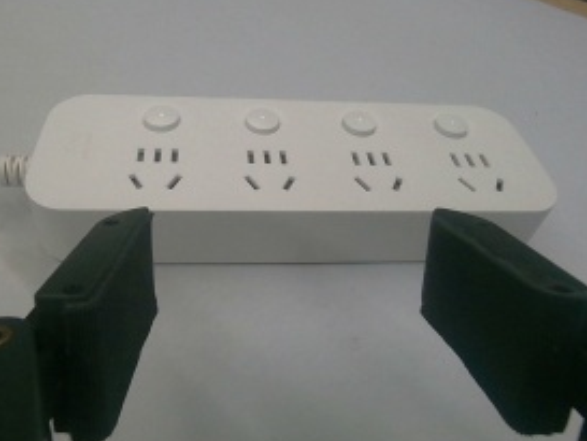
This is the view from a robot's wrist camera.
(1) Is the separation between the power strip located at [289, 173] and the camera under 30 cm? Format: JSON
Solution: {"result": true}
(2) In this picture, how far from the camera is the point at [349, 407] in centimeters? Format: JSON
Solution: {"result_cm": 15}
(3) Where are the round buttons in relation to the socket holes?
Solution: Each round button sits just behind a group of socket holes, on the side farther from the gripper.
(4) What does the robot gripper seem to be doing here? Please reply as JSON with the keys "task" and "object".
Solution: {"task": "approaching or lining up with an object", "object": "white power strip"}
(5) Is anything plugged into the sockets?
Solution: No, all of the sockets are empty.
